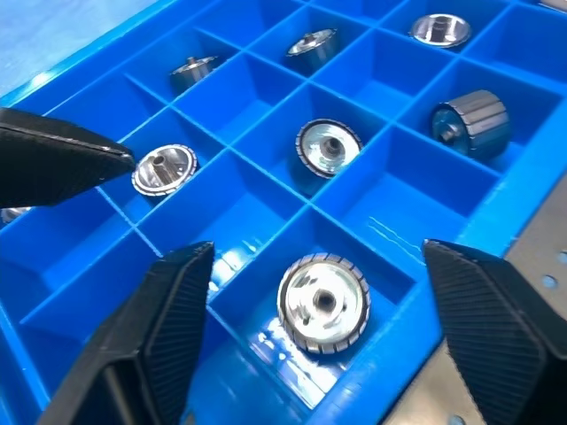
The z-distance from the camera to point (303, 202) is 15.7 centimeters.
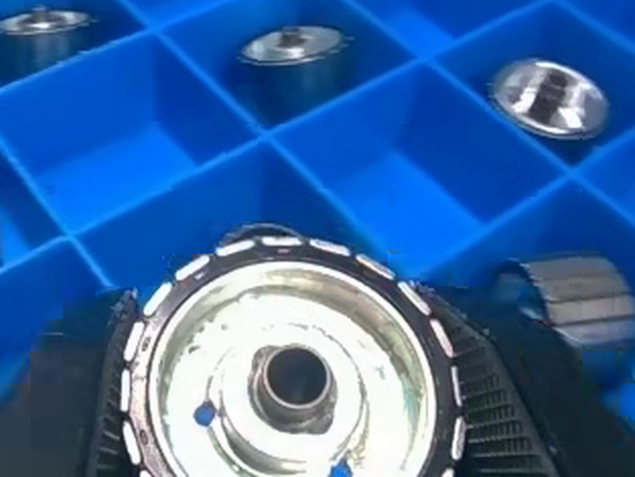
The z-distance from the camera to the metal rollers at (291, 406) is 7.8 centimeters.
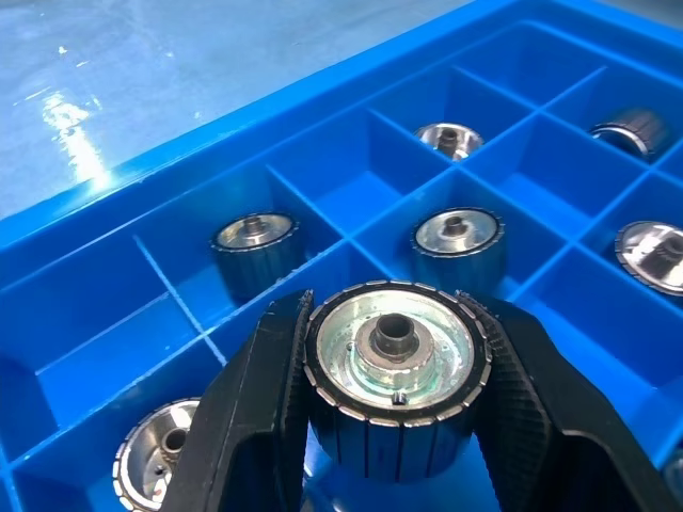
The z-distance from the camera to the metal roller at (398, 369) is 7.2 centimeters.
